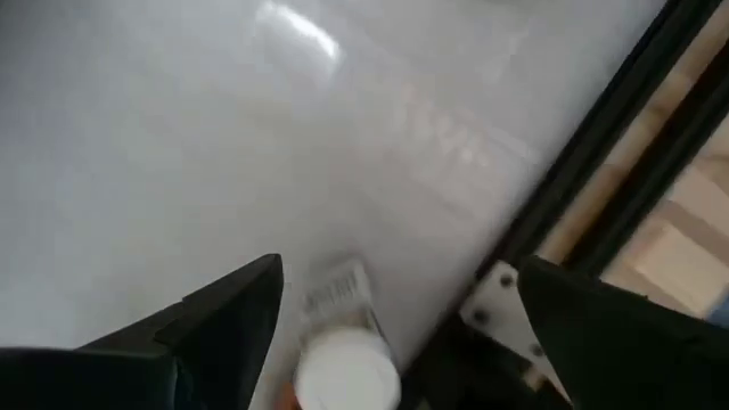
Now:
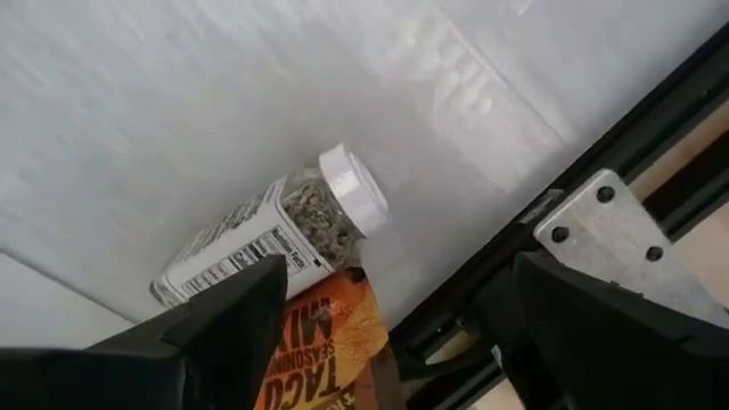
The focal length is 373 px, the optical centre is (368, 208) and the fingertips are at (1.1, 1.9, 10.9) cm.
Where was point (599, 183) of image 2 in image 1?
[500, 273]
